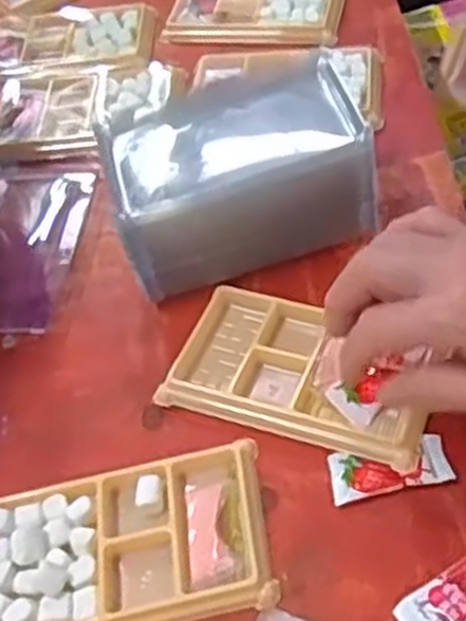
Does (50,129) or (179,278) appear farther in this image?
(50,129)

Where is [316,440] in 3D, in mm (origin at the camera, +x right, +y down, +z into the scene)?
(42, 63, 407)

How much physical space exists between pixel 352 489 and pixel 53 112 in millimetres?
359

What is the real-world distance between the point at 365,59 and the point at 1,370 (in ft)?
1.041

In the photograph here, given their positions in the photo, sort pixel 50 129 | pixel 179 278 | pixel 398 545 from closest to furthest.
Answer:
pixel 398 545 → pixel 179 278 → pixel 50 129

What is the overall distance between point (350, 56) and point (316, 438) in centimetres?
29.7

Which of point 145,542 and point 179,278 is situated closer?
point 145,542

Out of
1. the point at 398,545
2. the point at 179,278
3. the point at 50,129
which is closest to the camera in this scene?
the point at 398,545

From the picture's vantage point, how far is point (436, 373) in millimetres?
350

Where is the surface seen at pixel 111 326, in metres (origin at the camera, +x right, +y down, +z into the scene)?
(-0.068, 0.008, 0.479)

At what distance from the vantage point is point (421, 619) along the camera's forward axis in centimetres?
35.6

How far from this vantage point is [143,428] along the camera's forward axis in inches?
17.38

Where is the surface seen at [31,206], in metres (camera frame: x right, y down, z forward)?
(-0.134, -0.072, 0.564)

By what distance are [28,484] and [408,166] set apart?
29.1 centimetres

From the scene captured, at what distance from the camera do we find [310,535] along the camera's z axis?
39.3cm

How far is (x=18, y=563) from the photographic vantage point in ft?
1.313

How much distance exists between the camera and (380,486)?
39.1 centimetres

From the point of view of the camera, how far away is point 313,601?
375 millimetres

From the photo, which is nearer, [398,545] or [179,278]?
[398,545]

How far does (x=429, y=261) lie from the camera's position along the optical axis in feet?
1.148

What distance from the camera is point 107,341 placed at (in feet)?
1.552

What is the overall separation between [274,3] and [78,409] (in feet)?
1.171

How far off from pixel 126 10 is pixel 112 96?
0.100 metres
